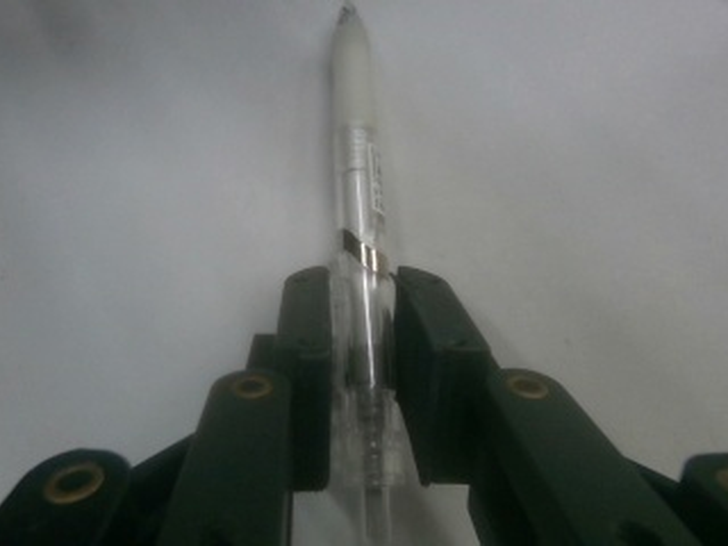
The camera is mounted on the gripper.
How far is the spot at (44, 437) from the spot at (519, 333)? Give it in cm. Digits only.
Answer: 11
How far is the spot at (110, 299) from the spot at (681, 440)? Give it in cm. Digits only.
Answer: 13
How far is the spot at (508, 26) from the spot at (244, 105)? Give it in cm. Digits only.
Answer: 9
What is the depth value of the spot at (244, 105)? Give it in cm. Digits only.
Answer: 14
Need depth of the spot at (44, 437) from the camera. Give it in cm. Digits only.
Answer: 10
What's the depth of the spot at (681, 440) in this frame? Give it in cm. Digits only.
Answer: 11
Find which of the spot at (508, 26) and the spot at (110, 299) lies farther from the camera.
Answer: spot at (508, 26)
